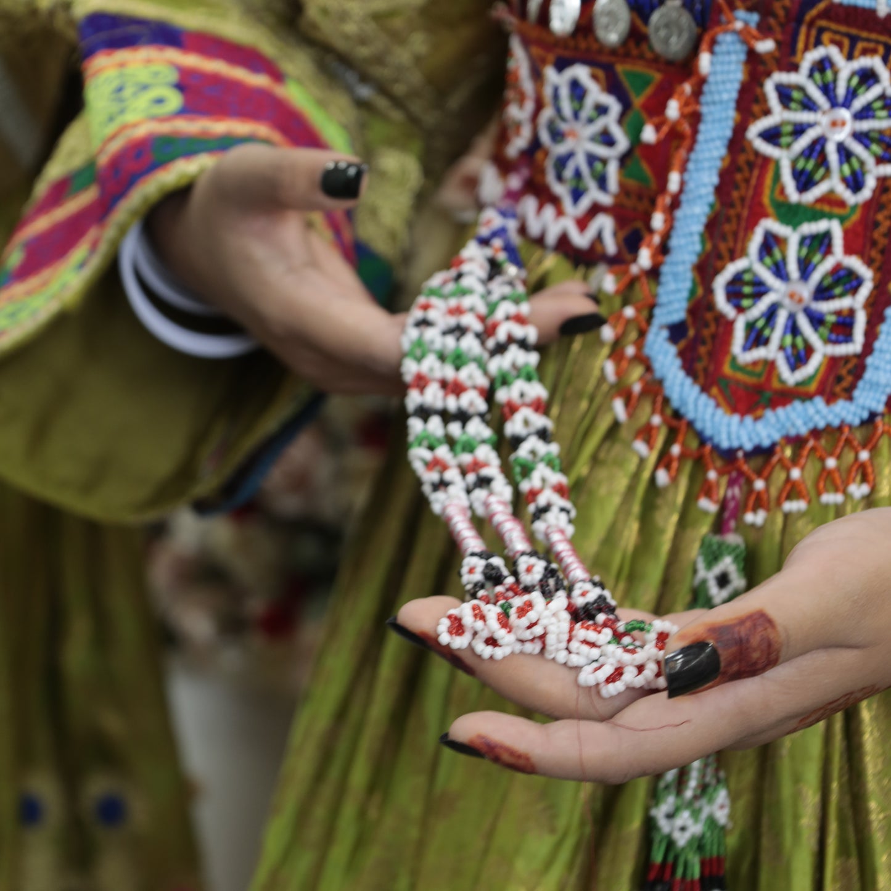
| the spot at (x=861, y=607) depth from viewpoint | 422 millimeters. |
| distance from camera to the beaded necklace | 486 millimeters. |
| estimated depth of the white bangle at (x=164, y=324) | 587 millimeters. |
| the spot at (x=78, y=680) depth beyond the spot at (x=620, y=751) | 342 millimeters. |
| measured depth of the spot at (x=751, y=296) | 495 millimeters. |
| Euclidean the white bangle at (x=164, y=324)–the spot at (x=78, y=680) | 258 millimeters. |
